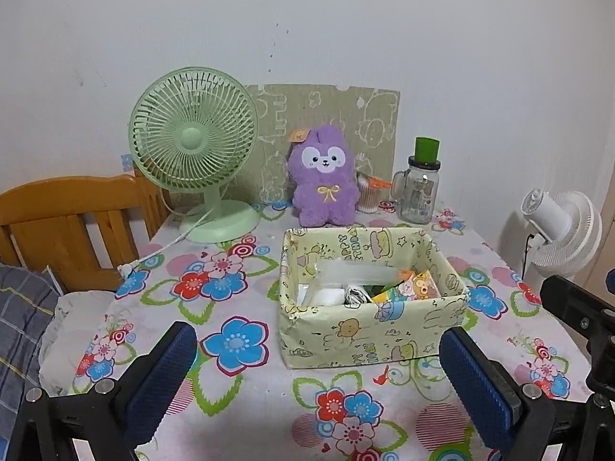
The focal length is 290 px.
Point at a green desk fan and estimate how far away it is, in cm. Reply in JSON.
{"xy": [192, 130], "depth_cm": 38.5}
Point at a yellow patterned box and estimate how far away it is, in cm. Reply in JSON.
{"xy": [319, 336], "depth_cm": 25.9}
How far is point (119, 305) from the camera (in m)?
0.364
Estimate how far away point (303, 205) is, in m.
0.578
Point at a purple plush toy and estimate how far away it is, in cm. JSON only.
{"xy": [322, 164], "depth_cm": 57.2}
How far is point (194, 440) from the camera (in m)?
0.215
